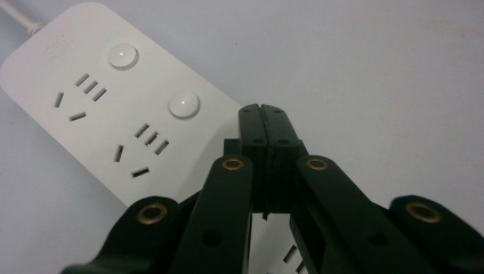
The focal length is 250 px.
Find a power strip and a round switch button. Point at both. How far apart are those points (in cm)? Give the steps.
Power strip: at (134, 112), depth ≈ 11.8 cm
Round switch button: at (123, 53), depth ≈ 12.4 cm
Difference across the image ≈ 3.2 cm
Depth difference = 12.4 − 11.8 = 0.6 cm
Distance = √(difference across the image² + depth difference²) = √(3.2² + 0.6²) = 3.3 cm
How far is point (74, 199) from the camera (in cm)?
13.6
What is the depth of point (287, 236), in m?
0.100
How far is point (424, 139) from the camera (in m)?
0.148
